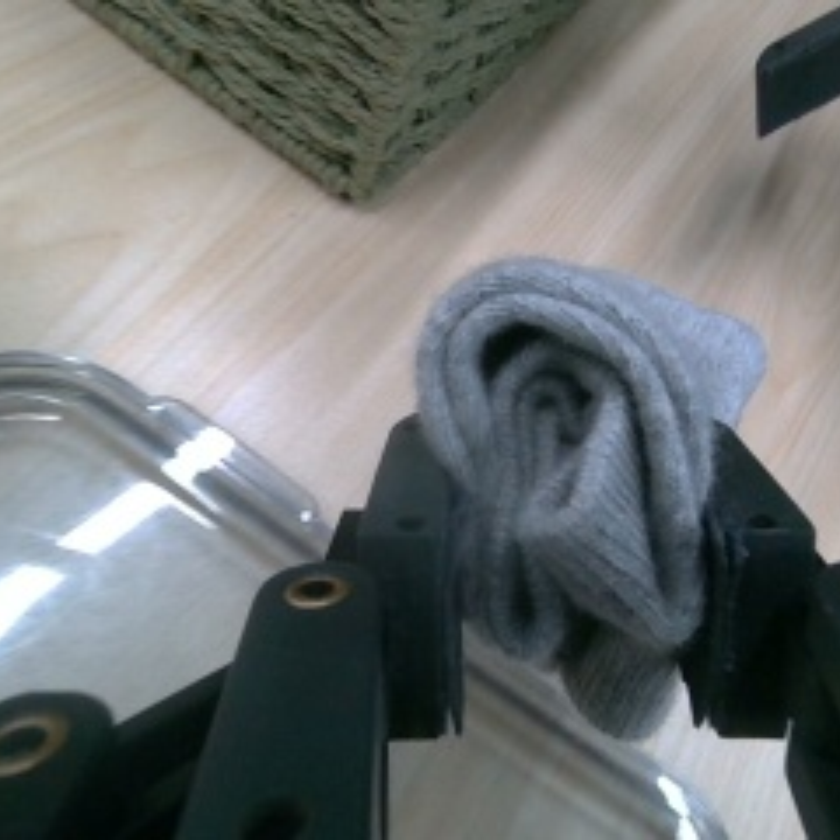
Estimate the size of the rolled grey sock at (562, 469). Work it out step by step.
Real size: about 4.6 cm
Edge pixels: (516, 656), (610, 276)
Size in pixels = sqrt((610 - 516)^2 + (656 - 276)^2) = 391 px
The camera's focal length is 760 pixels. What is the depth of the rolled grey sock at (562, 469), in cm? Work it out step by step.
Depth = focal length * real size / size in pixels = 760 * 4.6 / 391 = 8.9 cm
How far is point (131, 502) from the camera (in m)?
0.156
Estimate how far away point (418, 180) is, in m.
0.223
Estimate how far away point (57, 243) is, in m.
0.176
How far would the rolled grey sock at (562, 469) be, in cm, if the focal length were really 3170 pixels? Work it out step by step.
Depth = focal length * real size / size in pixels = 3170 * 4.6 / 391 = 37.3 cm
